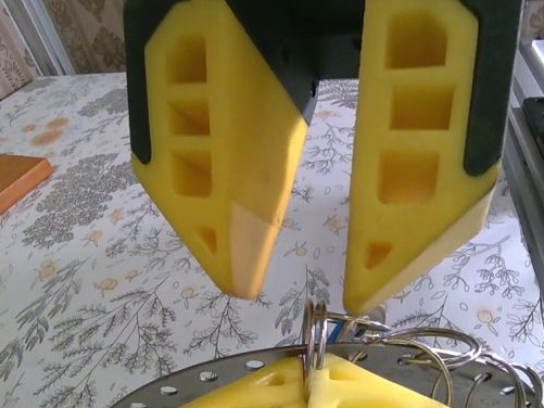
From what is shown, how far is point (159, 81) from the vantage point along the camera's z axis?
95 mm

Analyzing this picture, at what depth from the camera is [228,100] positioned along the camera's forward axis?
8.9 cm

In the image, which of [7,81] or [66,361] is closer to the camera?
[66,361]

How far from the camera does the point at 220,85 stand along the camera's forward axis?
9.0cm

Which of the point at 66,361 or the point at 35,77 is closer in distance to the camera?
the point at 66,361

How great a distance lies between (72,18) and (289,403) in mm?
838

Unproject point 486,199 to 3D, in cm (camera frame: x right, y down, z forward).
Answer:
(3.8, -0.1, 7.2)

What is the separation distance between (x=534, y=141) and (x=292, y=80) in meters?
0.357

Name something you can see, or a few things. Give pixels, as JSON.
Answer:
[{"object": "keyring", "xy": [317, 338]}]

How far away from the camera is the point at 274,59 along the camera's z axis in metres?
0.111

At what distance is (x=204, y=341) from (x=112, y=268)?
0.115m

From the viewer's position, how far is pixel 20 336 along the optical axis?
11.93 inches

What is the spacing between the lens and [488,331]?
24.3cm

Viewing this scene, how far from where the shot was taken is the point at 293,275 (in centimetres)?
30.7

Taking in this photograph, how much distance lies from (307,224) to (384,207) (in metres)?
0.272

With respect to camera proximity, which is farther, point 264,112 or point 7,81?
point 7,81

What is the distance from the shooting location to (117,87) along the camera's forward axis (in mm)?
667

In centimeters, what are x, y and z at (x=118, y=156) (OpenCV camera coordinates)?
(-17.2, -5.3, 49.1)
